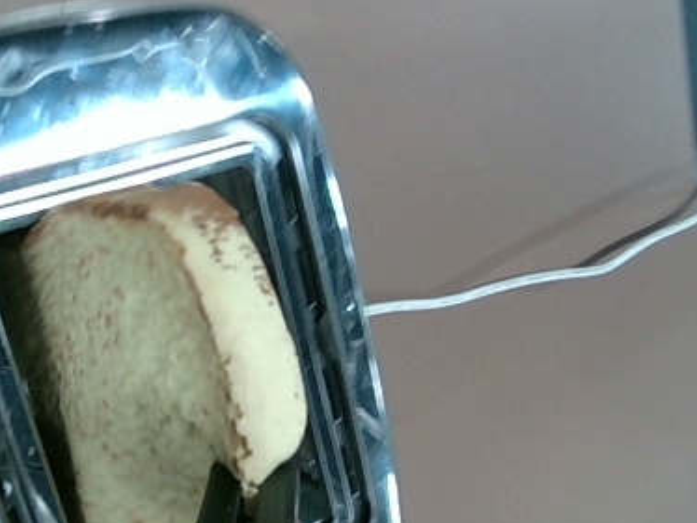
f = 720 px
Estimate how far from the lens pixel (166, 134) is. (in cm) Leave out the unit. 21.1
Distance to pixel (573, 492) exceeds distance to pixel (243, 432) by how much (cm)? Leave out the unit. 47.0
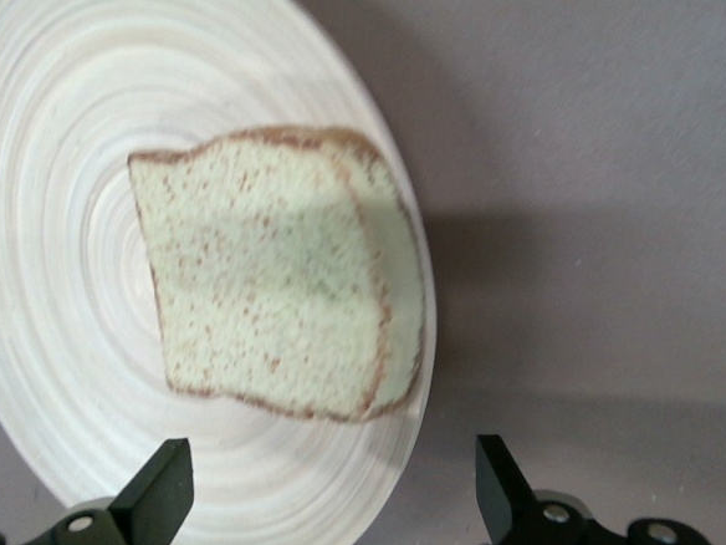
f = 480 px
Estimate how far from the lens pixel (292, 65) is. (in cm) Leave out the unit. 18.7
